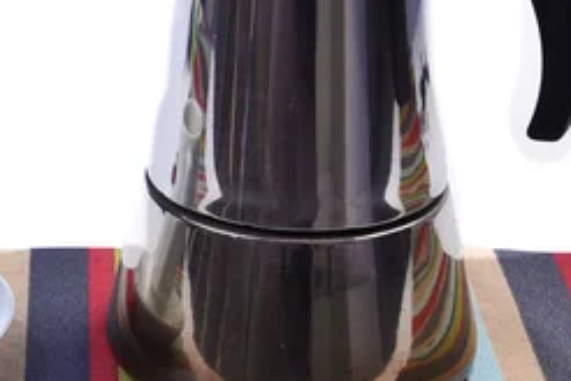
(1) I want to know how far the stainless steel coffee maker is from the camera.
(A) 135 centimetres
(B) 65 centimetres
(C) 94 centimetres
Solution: C
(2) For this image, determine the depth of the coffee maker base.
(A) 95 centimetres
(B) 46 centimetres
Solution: A
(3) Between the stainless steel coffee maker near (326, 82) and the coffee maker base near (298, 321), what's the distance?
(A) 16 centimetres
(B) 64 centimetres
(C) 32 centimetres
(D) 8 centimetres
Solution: D
